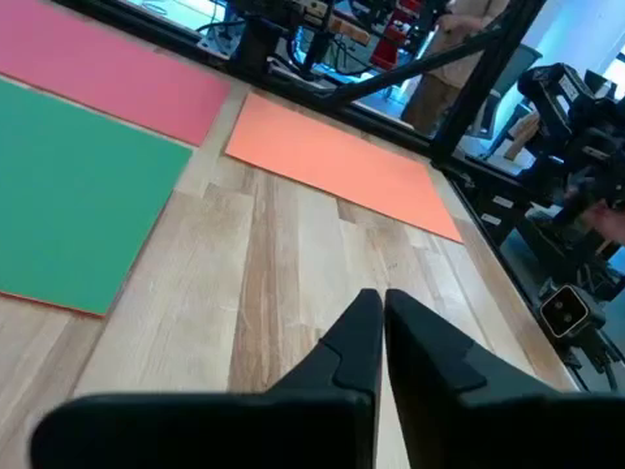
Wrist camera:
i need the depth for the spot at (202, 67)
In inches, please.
26.2in
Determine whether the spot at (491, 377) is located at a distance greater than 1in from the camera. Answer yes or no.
yes
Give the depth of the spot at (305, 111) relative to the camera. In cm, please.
70.6cm
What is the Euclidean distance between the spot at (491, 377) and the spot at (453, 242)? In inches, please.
19.9in
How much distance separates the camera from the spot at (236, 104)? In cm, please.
60.0cm
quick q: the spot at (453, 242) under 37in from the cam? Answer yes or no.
yes
